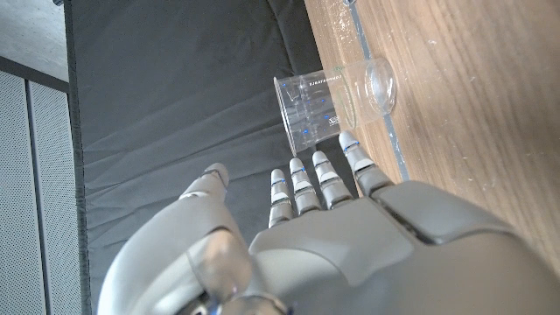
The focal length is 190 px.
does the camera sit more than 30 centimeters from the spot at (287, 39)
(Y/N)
Y
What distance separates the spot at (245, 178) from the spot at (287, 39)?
39.4 centimeters
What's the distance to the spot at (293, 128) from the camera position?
21.1 centimeters
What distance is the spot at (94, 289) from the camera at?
58.6 centimeters
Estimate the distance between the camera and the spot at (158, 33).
67.7 centimeters
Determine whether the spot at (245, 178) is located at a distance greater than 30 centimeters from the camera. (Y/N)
Y
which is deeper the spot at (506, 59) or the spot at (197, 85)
the spot at (197, 85)
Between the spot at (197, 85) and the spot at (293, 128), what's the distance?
51.9 centimeters
